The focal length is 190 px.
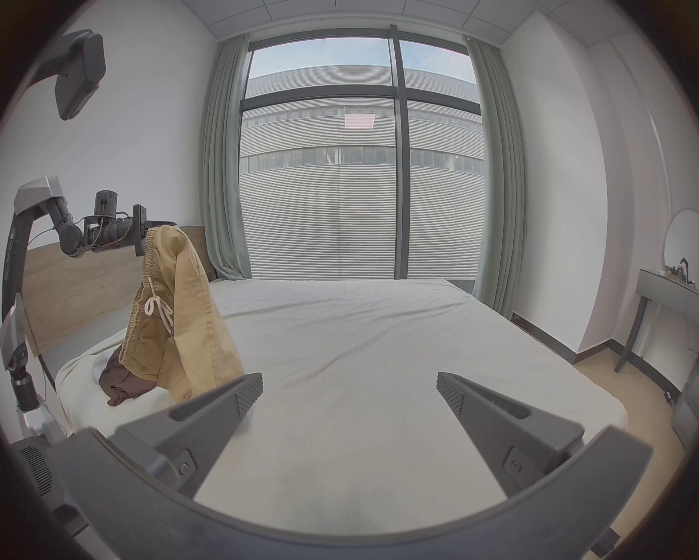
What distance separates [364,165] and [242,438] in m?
1.71

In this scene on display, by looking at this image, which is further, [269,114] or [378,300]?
[269,114]

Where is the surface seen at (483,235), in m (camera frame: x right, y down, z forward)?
(1.104, -0.372, 1.322)

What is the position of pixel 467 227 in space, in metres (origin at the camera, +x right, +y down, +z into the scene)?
(0.991, -0.443, 1.387)

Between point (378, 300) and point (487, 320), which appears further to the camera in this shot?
point (378, 300)

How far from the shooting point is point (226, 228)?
1331 mm

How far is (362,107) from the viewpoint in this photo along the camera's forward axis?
125.3cm

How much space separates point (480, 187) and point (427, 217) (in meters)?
0.58

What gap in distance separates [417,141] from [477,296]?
4.500 ft

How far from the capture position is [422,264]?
146.9 cm

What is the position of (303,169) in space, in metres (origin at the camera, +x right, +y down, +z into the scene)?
(-0.367, -0.908, 1.385)

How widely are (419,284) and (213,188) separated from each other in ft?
5.78

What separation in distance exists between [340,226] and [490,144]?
4.756 feet

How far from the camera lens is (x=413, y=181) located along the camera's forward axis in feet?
4.34

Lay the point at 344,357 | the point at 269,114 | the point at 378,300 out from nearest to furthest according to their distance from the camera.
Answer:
the point at 344,357 → the point at 378,300 → the point at 269,114

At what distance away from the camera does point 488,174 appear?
117.3 centimetres

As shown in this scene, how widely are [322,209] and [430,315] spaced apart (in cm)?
115.0

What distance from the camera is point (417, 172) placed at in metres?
1.30

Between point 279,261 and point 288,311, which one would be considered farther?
point 279,261

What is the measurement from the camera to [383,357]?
1.829 feet

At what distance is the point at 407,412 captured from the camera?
1.168 ft

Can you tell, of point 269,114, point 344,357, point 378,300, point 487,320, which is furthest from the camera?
point 269,114

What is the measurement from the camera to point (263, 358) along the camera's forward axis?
21.32 inches
